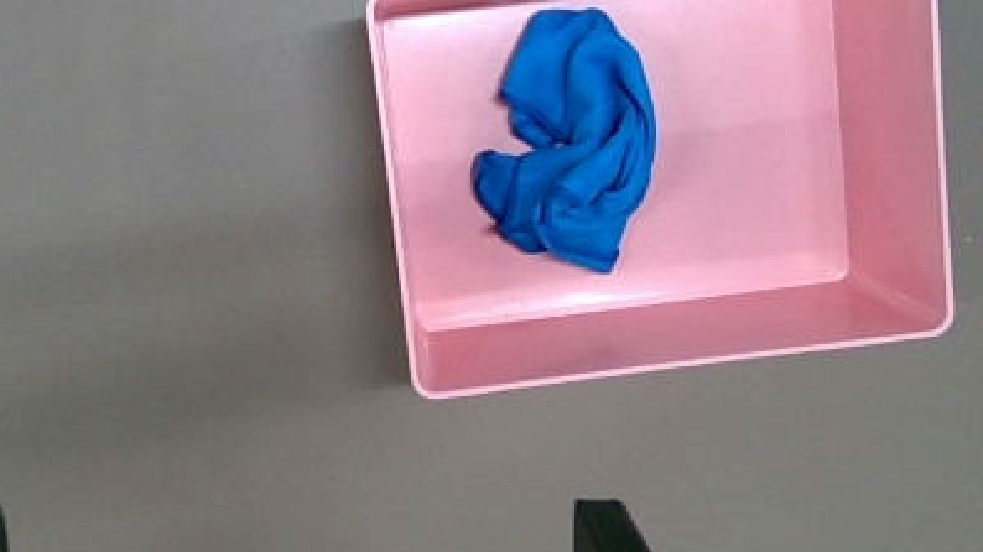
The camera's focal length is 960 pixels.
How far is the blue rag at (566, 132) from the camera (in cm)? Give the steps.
True size ~ 9.7 cm
Opposite edges: (507, 112), (653, 161)
Apparent size = sqrt((653 - 507)**2 + (161 - 112)**2) = 154 px
Depth = focal length * true size / apparent size = 960 * 9.7 / 154 = 60.5 cm
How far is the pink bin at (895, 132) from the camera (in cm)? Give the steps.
True size ~ 33.4 cm
Opposite edges: (389, 195), (942, 128)
Apparent size = sqrt((942 - 389)**2 + (195 - 128)**2) = 557 px
Depth = focal length * true size / apparent size = 960 * 33.4 / 557 = 57.6 cm
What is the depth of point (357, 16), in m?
0.626
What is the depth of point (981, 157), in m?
0.638
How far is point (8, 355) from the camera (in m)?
0.653
